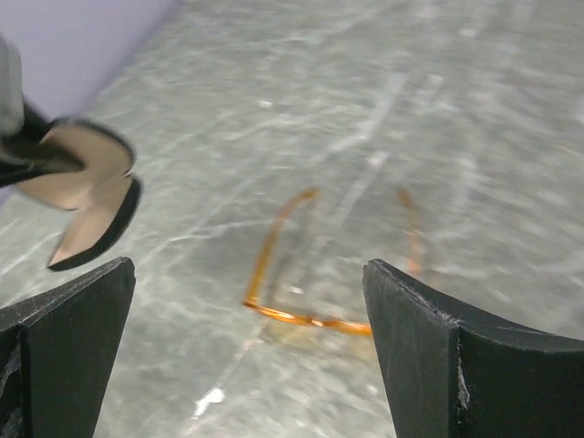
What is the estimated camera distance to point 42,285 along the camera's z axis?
19.82 inches

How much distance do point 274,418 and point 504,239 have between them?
0.835 ft

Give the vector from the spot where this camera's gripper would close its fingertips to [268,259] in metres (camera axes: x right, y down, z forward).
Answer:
(-0.009, 0.025, 0.270)

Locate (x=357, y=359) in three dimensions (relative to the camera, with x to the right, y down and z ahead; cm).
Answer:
(5.6, 12.2, 34.8)

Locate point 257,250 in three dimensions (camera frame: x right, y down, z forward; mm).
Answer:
(-38, 34, 427)

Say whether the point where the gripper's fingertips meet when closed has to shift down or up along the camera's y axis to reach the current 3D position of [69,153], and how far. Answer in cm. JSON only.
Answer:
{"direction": "up", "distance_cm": 6.5}

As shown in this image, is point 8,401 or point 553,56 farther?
point 553,56

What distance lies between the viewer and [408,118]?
0.443 metres

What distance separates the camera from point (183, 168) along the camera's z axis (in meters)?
0.518

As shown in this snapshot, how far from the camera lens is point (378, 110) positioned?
461mm

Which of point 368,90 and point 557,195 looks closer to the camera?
point 557,195

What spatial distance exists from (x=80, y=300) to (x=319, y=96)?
44.3 cm

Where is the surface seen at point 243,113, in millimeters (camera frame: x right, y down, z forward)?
(-66, -141, 528)

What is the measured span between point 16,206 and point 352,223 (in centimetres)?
53.6

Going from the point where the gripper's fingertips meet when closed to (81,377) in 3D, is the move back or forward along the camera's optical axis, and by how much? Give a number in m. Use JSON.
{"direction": "back", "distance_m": 0.046}

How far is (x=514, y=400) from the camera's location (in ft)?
0.207

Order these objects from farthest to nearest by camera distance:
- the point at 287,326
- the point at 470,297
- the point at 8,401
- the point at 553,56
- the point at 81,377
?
the point at 553,56 > the point at 287,326 > the point at 470,297 > the point at 81,377 > the point at 8,401

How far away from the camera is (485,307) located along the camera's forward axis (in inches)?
13.29

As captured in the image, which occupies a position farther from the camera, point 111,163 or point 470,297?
point 470,297

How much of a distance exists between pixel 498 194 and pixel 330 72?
0.256 metres

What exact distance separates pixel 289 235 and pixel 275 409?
168 millimetres

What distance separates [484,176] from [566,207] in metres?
0.070

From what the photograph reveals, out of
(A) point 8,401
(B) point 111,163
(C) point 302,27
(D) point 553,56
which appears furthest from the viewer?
(C) point 302,27

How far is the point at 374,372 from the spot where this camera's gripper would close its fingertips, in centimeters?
23.8

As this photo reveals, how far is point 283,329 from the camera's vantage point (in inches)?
14.95

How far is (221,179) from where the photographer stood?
0.488 m

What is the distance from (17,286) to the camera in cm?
51.7
